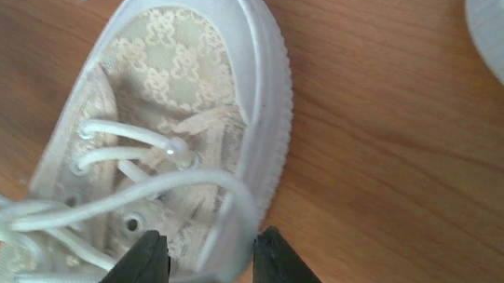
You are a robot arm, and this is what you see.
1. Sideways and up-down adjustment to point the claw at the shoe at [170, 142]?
0.015 metres to the left and 0.006 metres up to line up with the shoe at [170, 142].
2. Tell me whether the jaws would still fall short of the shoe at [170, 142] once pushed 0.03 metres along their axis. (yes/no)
yes
